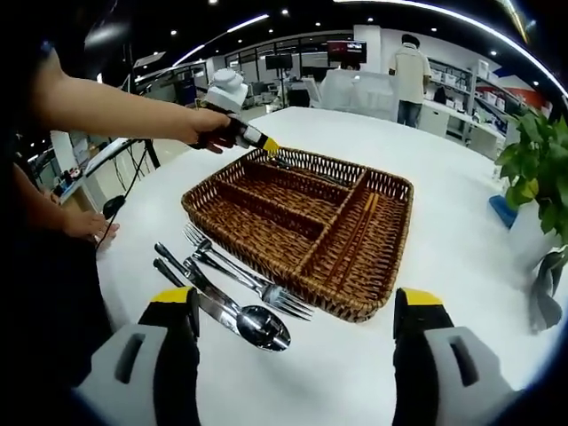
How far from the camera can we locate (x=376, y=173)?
12.58 inches

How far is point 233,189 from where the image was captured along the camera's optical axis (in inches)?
12.55

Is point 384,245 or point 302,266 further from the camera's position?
point 384,245

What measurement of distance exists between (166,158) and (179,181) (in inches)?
121.79

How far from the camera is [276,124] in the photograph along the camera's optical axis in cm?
75.0

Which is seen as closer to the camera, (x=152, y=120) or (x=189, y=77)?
(x=152, y=120)

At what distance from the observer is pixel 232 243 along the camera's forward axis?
227 millimetres

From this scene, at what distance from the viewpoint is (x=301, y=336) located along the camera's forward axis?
0.17 metres

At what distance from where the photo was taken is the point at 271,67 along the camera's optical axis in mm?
3161

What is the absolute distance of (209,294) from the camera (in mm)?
211

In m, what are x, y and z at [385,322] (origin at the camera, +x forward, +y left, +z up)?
(0.169, -0.105, -0.135)

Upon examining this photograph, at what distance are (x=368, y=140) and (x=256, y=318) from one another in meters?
0.59

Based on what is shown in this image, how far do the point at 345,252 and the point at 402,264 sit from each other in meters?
0.09

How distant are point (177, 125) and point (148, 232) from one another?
229 millimetres

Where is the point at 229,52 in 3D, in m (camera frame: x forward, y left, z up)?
(4.470, 2.254, 5.299)

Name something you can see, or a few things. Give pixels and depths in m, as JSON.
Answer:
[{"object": "knife", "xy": [193, 280], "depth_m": 0.226}, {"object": "wicker tray", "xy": [306, 226], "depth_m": 0.256}, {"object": "white table", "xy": [444, 160], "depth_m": 0.466}, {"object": "spoon", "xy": [257, 327], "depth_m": 0.176}]

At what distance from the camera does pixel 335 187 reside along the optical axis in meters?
0.30

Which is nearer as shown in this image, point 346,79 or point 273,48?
point 346,79
